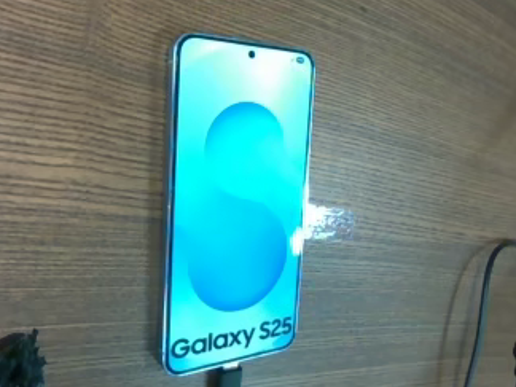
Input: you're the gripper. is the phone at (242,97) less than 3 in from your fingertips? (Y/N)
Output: N
